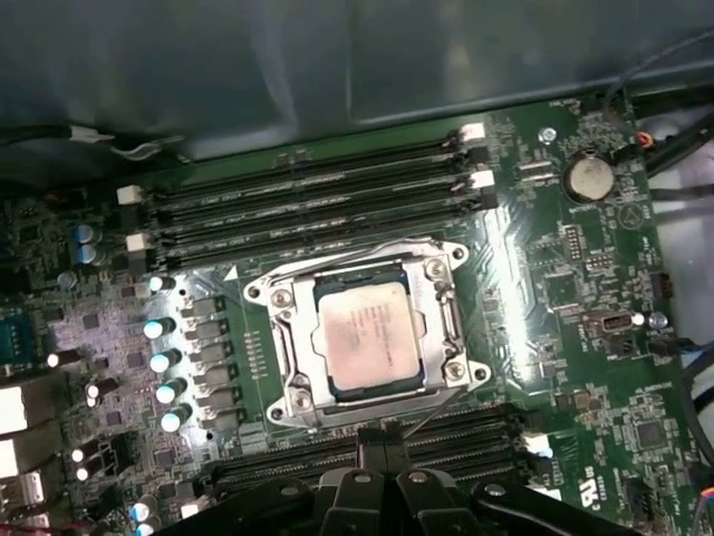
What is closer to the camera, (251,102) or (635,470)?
(251,102)

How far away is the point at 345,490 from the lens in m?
0.101

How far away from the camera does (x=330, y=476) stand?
11.3cm

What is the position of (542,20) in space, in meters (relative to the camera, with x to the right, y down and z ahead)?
(0.059, -0.079, 0.137)

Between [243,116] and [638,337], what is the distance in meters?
0.201

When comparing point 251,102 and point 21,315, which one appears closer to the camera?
point 251,102

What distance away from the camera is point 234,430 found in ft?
0.653

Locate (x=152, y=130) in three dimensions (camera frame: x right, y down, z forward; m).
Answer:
(-0.077, -0.055, 0.168)

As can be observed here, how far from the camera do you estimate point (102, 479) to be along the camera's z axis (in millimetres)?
197

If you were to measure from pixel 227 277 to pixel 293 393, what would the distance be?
2.36 inches

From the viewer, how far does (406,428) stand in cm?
20.0

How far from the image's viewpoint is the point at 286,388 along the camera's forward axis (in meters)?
0.196

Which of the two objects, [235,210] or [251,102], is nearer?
[251,102]

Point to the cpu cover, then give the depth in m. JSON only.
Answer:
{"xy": [364, 274], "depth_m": 0.198}

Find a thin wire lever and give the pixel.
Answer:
(430,417)

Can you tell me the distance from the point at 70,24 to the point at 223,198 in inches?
3.97

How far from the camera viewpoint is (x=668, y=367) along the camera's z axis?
0.676ft

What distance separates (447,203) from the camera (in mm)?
201

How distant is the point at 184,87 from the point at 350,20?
0.058m
